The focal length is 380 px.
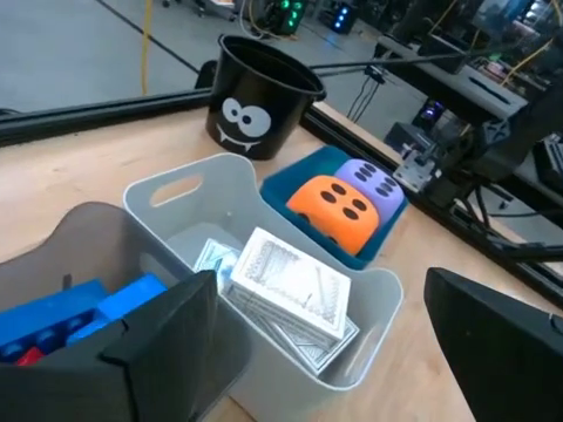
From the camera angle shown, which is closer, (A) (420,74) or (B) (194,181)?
(B) (194,181)

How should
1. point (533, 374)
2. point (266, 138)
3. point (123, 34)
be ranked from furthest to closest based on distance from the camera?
point (123, 34), point (266, 138), point (533, 374)

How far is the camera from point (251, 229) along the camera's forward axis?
1.187 ft

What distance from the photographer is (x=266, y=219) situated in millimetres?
351

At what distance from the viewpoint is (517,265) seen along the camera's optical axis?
0.595m

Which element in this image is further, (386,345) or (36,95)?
(36,95)

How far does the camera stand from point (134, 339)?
6.5 cm

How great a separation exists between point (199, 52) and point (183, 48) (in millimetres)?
152

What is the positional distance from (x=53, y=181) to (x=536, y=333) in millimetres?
378

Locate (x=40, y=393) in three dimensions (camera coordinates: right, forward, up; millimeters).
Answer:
(-27, 41, -20)

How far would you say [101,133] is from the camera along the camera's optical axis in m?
0.423

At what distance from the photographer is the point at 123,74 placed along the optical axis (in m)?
2.470

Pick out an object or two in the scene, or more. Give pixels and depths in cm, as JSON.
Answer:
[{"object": "grey bin", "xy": [11, 264], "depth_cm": 21.3}, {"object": "blue bricks", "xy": [69, 311], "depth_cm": 22.0}]

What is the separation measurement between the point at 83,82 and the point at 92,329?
2.400m

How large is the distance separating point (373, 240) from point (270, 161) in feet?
0.726

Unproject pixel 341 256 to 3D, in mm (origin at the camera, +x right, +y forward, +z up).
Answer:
(52, 330, -39)

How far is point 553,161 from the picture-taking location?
86.3 centimetres

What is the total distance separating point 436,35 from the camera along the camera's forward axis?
37.97 inches
